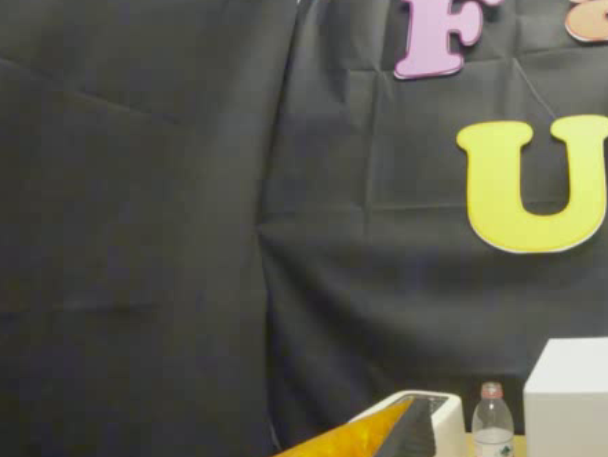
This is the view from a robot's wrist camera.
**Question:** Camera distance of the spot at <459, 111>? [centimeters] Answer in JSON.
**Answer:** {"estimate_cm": 96.1}

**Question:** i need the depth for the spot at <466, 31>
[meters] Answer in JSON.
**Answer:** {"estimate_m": 1.017}

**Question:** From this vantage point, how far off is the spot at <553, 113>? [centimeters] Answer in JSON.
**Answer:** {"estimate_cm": 83.9}

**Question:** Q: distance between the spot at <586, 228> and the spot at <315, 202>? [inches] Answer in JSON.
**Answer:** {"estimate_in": 24.9}

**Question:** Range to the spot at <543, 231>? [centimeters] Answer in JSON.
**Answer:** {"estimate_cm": 80.1}

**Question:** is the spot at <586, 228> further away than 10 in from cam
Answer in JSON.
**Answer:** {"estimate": true}

